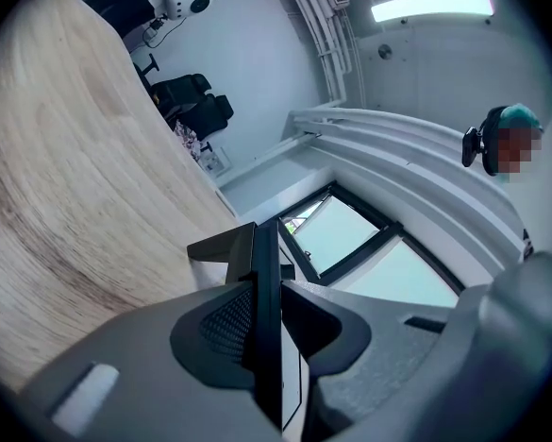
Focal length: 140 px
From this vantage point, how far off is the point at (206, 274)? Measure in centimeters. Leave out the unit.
16.7
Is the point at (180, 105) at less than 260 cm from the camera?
Yes
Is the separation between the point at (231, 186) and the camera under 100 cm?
No
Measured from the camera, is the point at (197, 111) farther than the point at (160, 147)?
Yes
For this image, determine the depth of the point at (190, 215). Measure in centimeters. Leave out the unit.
20.5
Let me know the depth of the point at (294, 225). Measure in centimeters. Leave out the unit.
190.4
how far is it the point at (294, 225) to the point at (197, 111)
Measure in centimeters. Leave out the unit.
198.8
